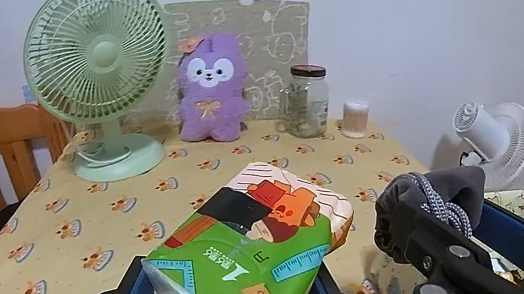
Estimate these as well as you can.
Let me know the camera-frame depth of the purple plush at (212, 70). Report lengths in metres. 0.585
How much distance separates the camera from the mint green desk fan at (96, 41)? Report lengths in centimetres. 35.6
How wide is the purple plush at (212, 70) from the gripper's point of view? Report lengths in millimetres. 125
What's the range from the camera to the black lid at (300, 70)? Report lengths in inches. 22.4
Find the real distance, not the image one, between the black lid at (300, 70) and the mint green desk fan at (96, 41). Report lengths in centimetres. 37.9
